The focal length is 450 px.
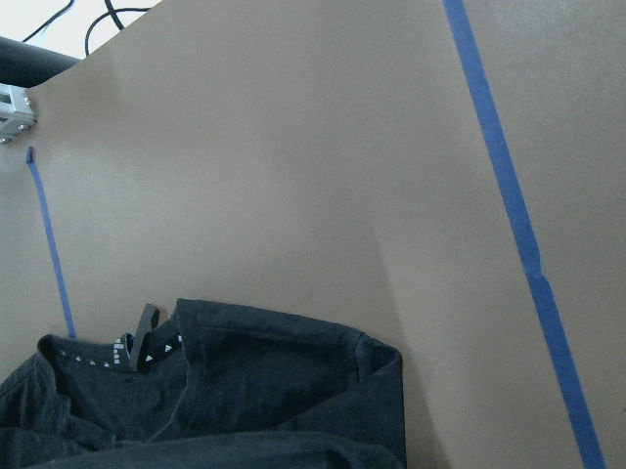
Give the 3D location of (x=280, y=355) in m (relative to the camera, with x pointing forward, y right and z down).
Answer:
(0.310, -0.023, 0.084)

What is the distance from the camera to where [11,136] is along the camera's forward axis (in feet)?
1.439

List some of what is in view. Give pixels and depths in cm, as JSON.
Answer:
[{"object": "collar", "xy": [148, 346], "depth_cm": 37.0}]

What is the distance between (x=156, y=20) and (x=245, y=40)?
0.091 m

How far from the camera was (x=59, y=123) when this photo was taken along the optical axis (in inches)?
16.48

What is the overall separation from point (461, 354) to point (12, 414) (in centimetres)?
46.8

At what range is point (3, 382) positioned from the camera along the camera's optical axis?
0.478m

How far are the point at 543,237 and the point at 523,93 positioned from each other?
3.01 inches

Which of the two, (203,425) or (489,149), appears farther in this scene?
(203,425)

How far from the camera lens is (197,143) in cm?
34.3

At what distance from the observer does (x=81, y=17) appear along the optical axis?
0.553m

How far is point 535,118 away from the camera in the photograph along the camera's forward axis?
0.770ft

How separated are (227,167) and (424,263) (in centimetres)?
15.8

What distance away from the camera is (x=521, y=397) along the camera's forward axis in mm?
244

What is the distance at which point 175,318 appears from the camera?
1.158 ft

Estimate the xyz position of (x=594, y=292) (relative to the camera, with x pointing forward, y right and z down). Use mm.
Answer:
(225, 140, 30)

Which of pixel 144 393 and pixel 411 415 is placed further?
pixel 144 393
